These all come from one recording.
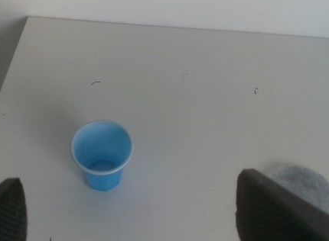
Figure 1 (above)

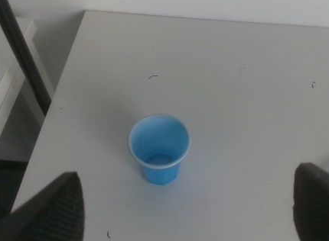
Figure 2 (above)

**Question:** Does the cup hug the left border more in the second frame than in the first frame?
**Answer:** no

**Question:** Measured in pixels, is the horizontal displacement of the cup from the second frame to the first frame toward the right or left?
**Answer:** left

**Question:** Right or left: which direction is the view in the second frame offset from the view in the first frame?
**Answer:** left

